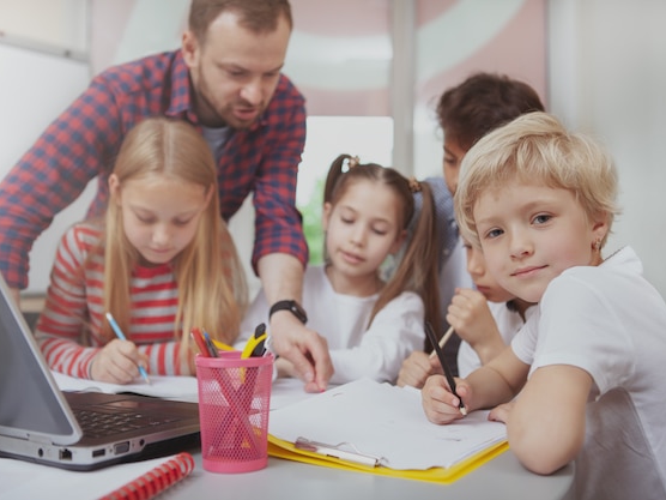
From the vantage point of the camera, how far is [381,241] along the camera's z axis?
5.95 feet

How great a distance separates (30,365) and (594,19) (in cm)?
213

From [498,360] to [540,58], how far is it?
4.40 feet

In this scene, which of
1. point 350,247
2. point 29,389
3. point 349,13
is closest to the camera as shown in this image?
point 29,389

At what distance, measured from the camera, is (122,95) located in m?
1.88

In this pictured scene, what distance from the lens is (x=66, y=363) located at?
1581 mm

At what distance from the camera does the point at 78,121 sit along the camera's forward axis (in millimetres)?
1862

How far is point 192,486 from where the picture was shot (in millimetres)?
724

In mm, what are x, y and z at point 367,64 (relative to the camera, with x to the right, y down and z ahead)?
(94, -513, 2147)

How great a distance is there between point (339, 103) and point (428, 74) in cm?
37

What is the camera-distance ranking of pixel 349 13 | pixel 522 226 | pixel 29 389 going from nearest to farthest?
1. pixel 29 389
2. pixel 522 226
3. pixel 349 13

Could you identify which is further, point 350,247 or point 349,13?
point 349,13

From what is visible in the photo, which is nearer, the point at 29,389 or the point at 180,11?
the point at 29,389

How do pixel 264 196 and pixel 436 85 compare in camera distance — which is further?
pixel 436 85

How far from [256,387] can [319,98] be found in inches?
54.6

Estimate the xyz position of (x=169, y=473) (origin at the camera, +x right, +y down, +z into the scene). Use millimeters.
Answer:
(-149, 203, 705)

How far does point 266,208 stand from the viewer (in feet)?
6.40

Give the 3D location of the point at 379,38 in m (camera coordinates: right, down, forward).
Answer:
(0.13, -0.59, 2.18)

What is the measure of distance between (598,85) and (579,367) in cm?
172

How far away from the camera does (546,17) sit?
229 centimetres

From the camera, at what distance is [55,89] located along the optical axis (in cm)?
190

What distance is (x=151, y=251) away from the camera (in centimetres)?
179

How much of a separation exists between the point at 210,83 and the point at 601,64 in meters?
1.21
